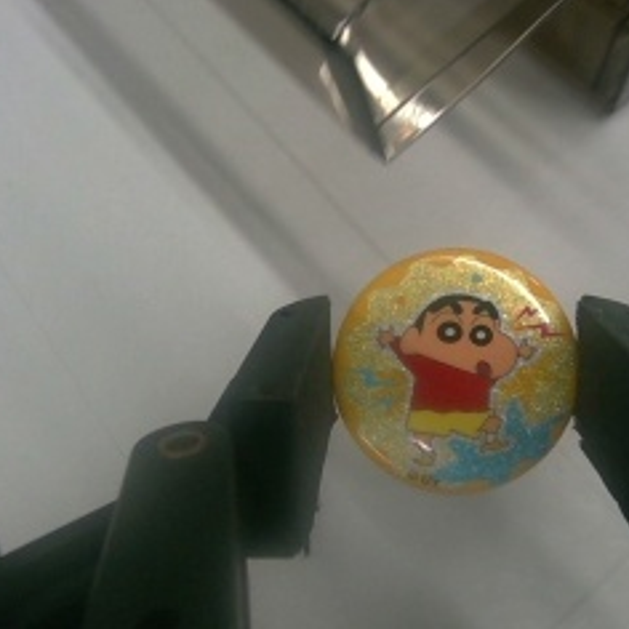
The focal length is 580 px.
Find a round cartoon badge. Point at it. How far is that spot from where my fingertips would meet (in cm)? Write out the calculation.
Where the fingertips would meet: at (447, 342), depth ≈ 11.2 cm
Round cartoon badge: at (454, 342), depth ≈ 8.8 cm
Forward = object depth − fingertip depth = 8.8 − 11.2 = -2.4 cm
Right of the fingertips ≈ -0.1 cm
Down from the fingertips ≈ -0.1 cm
Straight-line distance = √(forward² + right² + down²) = √((-2.4)² + (-0.1)² + (-0.1)²) = 2.4 cm
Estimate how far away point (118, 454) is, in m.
0.160
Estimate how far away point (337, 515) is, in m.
0.150
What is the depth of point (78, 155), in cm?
18.9
